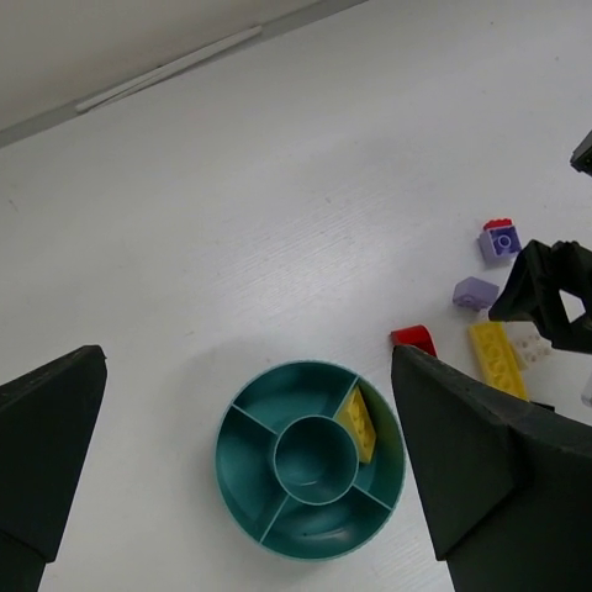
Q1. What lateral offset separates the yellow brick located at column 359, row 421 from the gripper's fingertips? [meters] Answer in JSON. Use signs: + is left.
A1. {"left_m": -0.087}

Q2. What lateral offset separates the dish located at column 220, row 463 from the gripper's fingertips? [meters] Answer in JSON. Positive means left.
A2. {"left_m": 0.029}

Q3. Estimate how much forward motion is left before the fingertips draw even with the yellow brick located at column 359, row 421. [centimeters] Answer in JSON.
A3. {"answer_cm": 9.7}

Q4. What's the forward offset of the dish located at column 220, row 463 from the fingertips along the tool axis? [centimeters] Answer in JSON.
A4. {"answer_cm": 6.3}

